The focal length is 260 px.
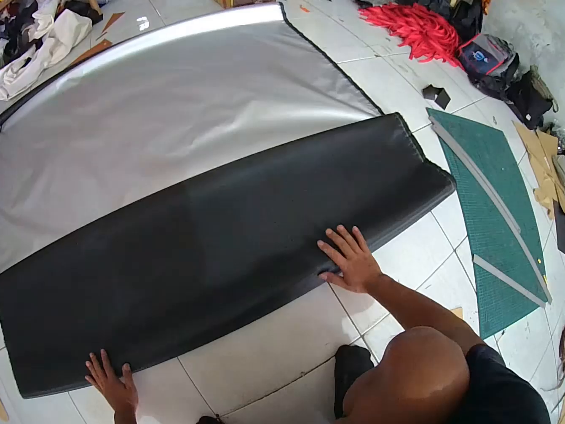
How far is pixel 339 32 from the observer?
101.5 cm

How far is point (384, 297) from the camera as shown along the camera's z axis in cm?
48.4

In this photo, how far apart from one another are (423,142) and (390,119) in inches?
5.60

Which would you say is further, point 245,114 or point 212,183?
point 245,114

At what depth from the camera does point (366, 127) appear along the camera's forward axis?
0.766 metres

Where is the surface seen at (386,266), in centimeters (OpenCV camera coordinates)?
(27.4, 14.4, 63.5)

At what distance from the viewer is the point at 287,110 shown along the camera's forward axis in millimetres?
756

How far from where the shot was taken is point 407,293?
45.4 cm

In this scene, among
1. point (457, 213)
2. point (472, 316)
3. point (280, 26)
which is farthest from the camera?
point (280, 26)

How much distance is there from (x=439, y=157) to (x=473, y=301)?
1.655 feet

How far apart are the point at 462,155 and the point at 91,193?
128.2cm

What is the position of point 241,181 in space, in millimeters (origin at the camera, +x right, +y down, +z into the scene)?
(-100, -74, 617)

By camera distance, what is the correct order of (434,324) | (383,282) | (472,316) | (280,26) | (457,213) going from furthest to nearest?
(280,26) → (457,213) → (472,316) → (383,282) → (434,324)

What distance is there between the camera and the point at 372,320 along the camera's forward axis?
22.48 inches

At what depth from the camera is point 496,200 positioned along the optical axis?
78.7 centimetres

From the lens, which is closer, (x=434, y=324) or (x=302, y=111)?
(x=434, y=324)

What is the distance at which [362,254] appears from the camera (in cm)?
55.2

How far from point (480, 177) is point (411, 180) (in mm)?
444

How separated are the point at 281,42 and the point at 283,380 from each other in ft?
3.679

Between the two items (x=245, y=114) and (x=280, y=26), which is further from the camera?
(x=280, y=26)

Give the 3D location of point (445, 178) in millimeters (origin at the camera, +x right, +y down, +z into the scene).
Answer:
(506, -103, 687)

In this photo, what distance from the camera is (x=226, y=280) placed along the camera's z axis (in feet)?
1.804

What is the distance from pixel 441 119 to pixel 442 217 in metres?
0.468
